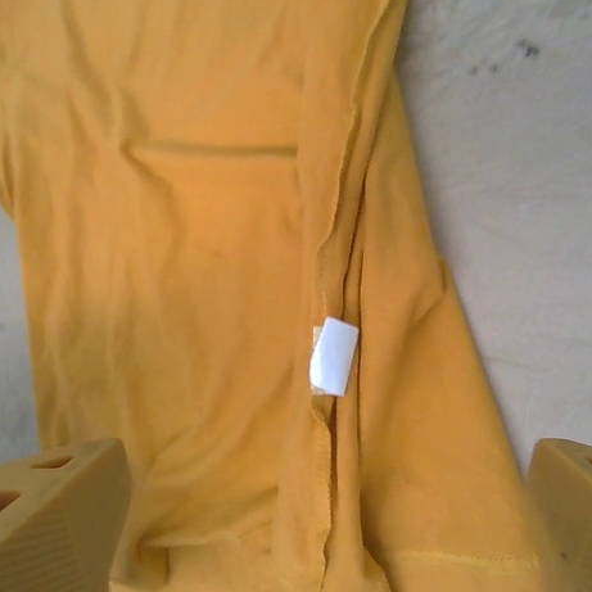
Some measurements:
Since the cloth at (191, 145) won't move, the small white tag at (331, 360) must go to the left in the image to meet it.
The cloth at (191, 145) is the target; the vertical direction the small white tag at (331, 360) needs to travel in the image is up.
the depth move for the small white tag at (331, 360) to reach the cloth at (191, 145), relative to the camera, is farther
